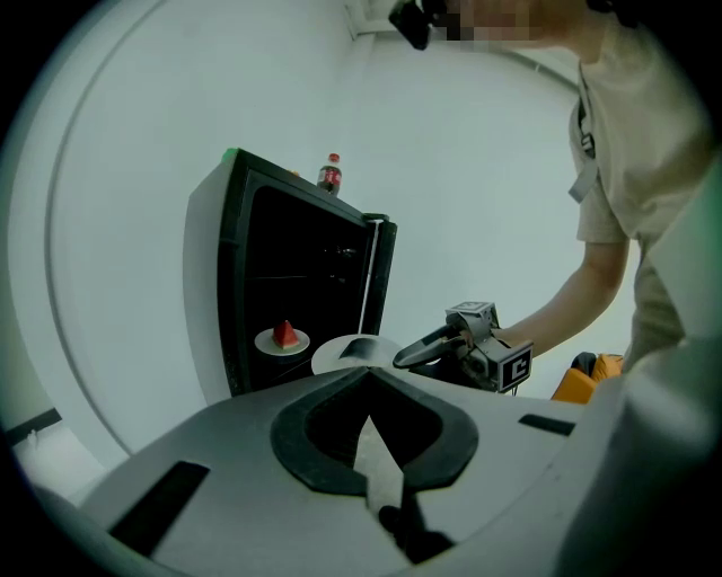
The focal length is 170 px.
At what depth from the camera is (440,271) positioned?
74.5cm

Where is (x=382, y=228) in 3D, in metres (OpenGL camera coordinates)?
(0.050, 0.158, -0.437)

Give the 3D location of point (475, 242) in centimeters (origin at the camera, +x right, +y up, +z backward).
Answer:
(50.6, 20.3, -68.3)

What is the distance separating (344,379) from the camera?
8.9 cm

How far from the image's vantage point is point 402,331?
0.822 meters

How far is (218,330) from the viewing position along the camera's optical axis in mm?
167

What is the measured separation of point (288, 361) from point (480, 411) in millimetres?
426

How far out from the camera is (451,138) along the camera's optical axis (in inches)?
25.27

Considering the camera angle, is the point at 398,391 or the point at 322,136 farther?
the point at 322,136

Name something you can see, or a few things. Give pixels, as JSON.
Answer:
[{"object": "held plate", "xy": [352, 351]}]

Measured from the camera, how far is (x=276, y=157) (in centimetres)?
54.2

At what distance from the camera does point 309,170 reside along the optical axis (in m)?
0.753

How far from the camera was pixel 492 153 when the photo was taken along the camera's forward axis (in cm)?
60.1

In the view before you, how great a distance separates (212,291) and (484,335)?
0.349 m

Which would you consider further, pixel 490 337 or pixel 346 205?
pixel 346 205

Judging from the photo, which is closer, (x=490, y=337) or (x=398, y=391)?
(x=398, y=391)

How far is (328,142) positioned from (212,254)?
93.5cm

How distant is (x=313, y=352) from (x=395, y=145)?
3.247ft
